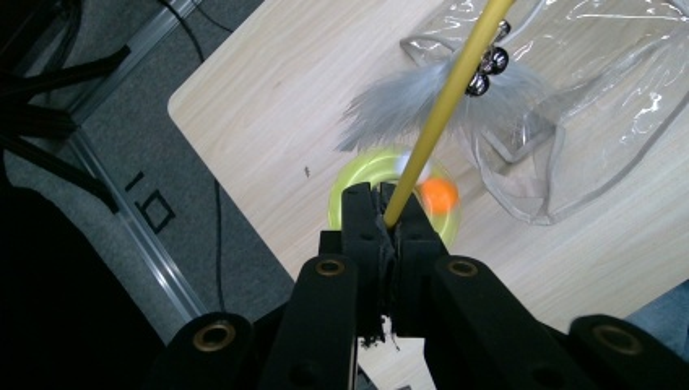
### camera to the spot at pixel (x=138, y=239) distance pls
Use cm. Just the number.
128.8

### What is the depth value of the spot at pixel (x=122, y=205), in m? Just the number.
1.299

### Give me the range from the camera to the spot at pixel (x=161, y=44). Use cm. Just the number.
124.1

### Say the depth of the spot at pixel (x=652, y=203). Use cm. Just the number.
40.3

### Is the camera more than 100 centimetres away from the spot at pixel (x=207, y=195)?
Yes

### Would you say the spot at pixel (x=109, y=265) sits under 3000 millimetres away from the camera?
Yes

